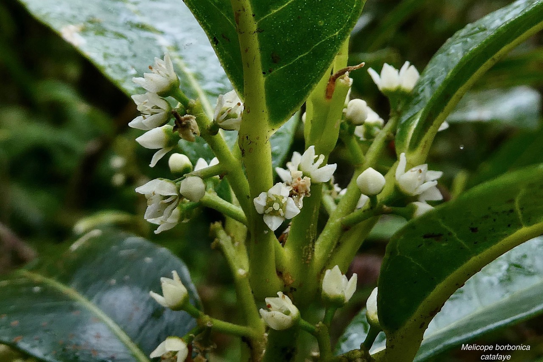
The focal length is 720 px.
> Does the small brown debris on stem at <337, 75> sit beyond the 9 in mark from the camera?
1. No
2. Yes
1
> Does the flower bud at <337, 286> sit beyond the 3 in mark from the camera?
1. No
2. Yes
2
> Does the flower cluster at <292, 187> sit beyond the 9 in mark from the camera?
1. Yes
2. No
2
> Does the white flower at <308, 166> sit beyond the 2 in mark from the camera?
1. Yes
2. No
1
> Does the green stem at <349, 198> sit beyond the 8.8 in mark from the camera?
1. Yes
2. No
2
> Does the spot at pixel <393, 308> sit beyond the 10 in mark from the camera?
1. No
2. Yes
1
